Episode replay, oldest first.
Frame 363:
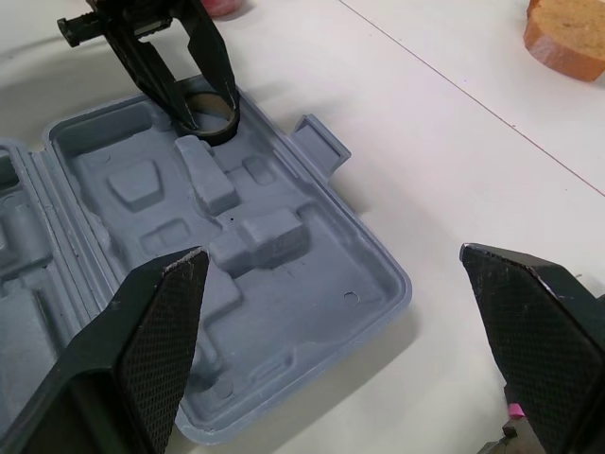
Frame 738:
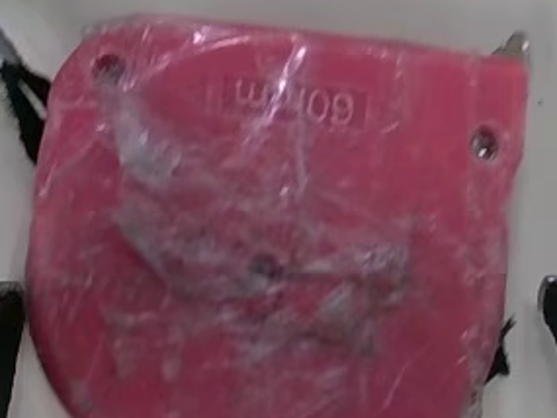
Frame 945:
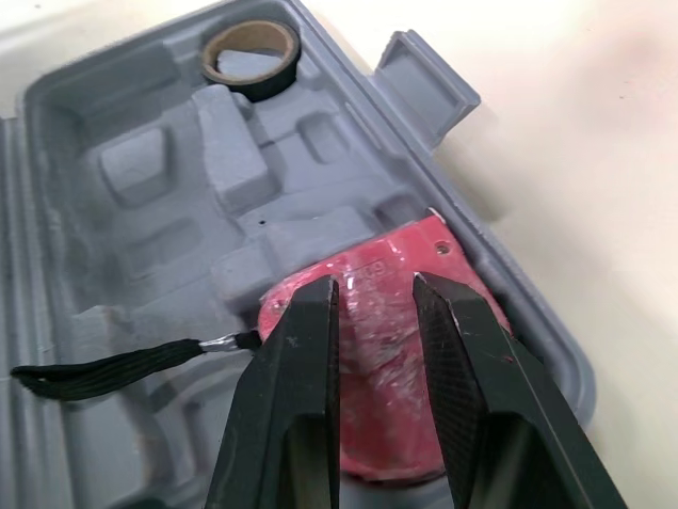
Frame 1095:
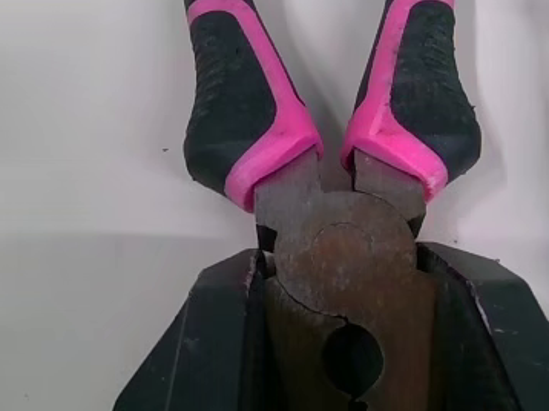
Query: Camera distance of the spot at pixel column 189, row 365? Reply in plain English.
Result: The spot at pixel column 189, row 365 has a depth from the camera of 65mm.
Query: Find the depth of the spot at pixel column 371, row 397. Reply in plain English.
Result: The range from the camera to the spot at pixel column 371, row 397 is 75mm.
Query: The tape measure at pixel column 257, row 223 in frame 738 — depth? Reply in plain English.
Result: The depth at the tape measure at pixel column 257, row 223 in frame 738 is 87mm.
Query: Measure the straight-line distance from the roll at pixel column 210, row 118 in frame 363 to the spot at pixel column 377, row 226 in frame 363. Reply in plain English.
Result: The real-world distance between the roll at pixel column 210, row 118 in frame 363 and the spot at pixel column 377, row 226 in frame 363 is approximately 130mm.
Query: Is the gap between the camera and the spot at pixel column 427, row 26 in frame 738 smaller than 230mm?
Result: Yes.
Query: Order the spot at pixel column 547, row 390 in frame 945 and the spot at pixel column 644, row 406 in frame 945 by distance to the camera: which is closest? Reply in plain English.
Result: Weighing the spot at pixel column 547, row 390 in frame 945 against the spot at pixel column 644, row 406 in frame 945 for camera distance, the nearer is the spot at pixel column 547, row 390 in frame 945.
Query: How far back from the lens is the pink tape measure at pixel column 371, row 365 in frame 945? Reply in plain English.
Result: By my estimate, the pink tape measure at pixel column 371, row 365 in frame 945 is 97mm from the camera.
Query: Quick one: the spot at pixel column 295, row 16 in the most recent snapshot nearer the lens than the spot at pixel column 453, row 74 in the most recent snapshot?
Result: No.
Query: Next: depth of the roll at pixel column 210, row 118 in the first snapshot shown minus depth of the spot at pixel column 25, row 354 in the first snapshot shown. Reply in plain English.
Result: Depth-wise, the roll at pixel column 210, row 118 in the first snapshot shown exceeds the spot at pixel column 25, row 354 in the first snapshot shown by 92mm.
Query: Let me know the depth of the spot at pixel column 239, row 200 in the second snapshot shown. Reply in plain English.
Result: The spot at pixel column 239, row 200 in the second snapshot shown has a depth from the camera of 87mm.
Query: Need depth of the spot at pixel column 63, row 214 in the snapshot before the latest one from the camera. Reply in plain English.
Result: The spot at pixel column 63, row 214 in the snapshot before the latest one appears at a camera distance of 148mm.
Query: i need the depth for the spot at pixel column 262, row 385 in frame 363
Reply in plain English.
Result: Measured from the camera, the spot at pixel column 262, row 385 in frame 363 is 155mm away.
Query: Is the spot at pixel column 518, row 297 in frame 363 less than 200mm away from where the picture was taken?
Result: Yes.
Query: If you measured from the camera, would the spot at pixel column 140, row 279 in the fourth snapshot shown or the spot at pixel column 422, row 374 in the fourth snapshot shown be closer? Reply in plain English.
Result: Of the two, the spot at pixel column 140, row 279 in the fourth snapshot shown and the spot at pixel column 422, row 374 in the fourth snapshot shown, the one nearest the camera is the spot at pixel column 422, row 374 in the fourth snapshot shown.
